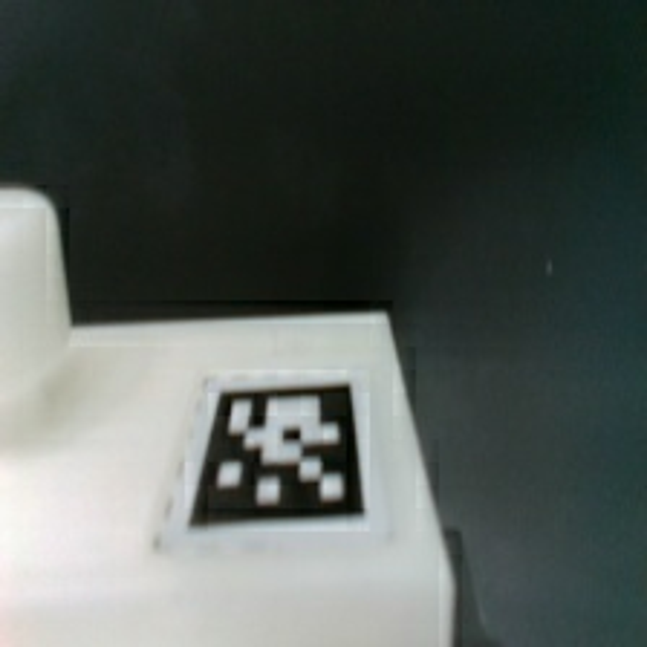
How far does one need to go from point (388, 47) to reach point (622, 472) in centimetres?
8.8

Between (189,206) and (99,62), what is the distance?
0.02m

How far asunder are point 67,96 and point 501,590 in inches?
4.95

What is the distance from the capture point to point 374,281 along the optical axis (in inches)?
4.26

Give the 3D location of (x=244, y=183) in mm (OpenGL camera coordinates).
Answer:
(-19, 17, -103)

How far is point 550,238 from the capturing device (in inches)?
4.30

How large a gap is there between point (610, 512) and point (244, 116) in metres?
0.11

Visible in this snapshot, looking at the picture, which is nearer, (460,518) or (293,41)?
(293,41)

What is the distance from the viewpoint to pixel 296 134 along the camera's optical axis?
0.10 m

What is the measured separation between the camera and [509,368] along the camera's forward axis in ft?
0.37

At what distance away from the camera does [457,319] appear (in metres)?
0.11

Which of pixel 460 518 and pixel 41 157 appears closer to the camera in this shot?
pixel 41 157

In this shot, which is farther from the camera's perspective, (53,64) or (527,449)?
(527,449)

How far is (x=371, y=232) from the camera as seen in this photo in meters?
0.11

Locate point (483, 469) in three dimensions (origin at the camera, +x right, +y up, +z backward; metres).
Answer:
(0.040, -0.022, -0.118)

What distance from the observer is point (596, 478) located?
0.12 metres

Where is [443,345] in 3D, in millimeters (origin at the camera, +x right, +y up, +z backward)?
(28, -4, -112)

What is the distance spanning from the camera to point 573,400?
11.6 cm

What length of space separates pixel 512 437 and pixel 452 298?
27 mm

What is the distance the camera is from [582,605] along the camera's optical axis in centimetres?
12.7

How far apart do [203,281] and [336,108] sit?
0.124 ft
